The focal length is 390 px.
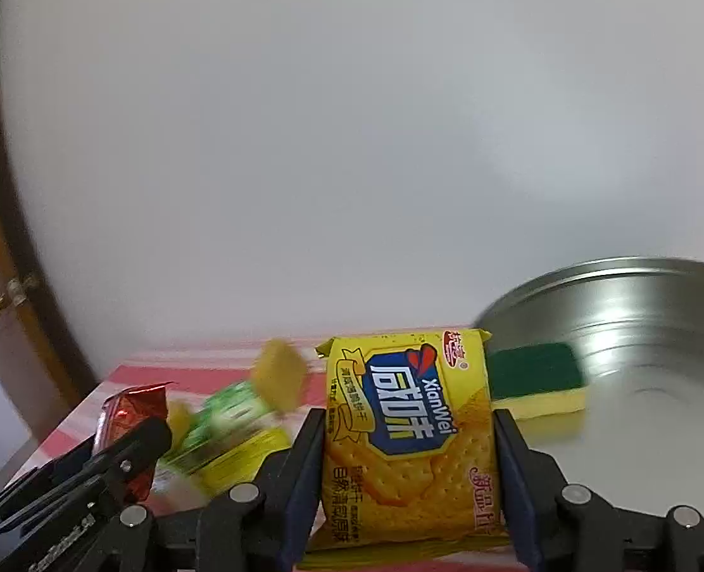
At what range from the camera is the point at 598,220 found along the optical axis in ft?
0.990

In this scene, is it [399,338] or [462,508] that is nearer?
[462,508]

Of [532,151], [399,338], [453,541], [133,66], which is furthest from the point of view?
[133,66]

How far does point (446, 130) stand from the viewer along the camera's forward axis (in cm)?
32.3

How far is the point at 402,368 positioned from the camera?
11.3cm

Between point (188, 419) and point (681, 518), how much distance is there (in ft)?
1.087

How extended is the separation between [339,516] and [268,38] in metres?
0.410

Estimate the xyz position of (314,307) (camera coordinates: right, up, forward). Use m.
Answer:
(-0.044, -0.025, 0.458)

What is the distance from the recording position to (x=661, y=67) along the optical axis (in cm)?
21.8

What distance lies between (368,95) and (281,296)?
25.2 centimetres

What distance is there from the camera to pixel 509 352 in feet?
0.852

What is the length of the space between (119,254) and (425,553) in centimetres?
64.3

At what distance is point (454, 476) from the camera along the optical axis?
88mm

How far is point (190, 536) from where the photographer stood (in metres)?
0.066

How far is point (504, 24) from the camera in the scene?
26.0 cm

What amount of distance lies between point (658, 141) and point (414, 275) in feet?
0.906

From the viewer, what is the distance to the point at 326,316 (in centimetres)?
45.8

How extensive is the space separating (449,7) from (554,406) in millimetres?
333

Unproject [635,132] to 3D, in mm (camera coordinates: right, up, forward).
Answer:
(239, 143, 255)

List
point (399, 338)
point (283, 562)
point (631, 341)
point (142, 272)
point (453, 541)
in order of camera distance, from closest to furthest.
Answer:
point (283, 562) → point (453, 541) → point (399, 338) → point (631, 341) → point (142, 272)

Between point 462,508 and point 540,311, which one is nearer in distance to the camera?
point 462,508

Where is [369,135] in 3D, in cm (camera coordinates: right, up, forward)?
(1.3, 14.2, 35.1)
